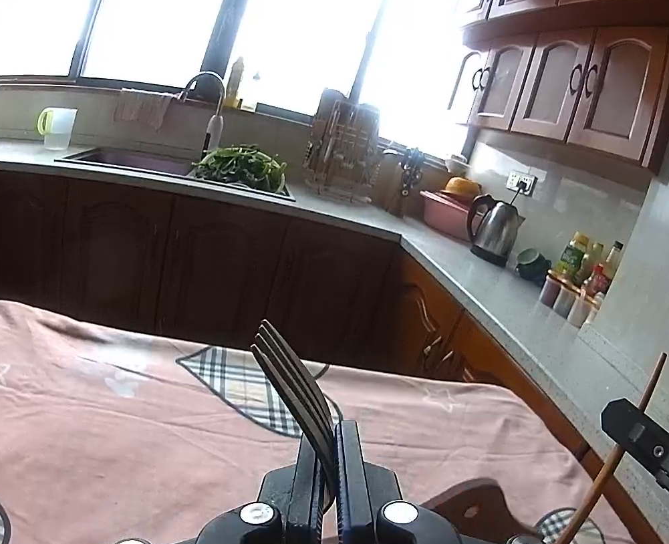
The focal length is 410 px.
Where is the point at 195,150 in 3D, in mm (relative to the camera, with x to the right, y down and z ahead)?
(-566, -518, 1595)

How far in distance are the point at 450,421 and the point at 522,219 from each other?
1127 mm

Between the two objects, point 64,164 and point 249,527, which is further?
point 64,164

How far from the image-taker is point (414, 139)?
78.22 inches

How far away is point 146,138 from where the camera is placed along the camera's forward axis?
153.6 cm

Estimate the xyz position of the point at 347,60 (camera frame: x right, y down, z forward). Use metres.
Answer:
(0.065, -1.030, 1.815)

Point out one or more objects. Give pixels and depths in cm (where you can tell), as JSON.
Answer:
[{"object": "metal fork", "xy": [295, 385]}, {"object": "kettle", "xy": [494, 228], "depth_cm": 142.1}, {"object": "sink", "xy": [131, 162]}, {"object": "pink cloth", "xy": [43, 427], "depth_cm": 28.4}]

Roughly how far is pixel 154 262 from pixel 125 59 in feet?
3.77

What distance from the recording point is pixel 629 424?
0.14 m

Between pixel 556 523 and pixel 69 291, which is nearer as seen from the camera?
pixel 556 523

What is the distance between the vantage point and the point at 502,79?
54.81 inches

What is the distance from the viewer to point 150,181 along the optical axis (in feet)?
3.65

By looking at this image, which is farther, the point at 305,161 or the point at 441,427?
the point at 305,161

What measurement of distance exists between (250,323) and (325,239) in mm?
376

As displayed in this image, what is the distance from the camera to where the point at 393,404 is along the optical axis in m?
0.50

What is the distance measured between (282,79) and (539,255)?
52.88 inches

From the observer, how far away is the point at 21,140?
1336 millimetres

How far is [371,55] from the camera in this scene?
1.81 meters
